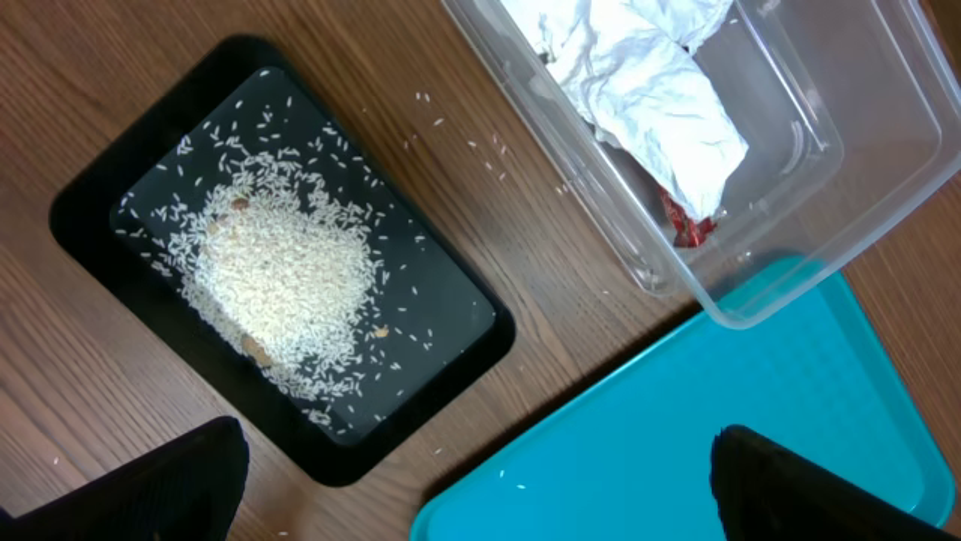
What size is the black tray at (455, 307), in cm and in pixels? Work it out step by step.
True size ≈ 28.4 cm
Edge pixels: (141, 117), (425, 422)
Size in pixels = √((425 - 141)² + (422 - 117)²) = 417 px
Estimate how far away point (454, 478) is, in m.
0.400
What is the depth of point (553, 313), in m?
0.383
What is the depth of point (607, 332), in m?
0.390
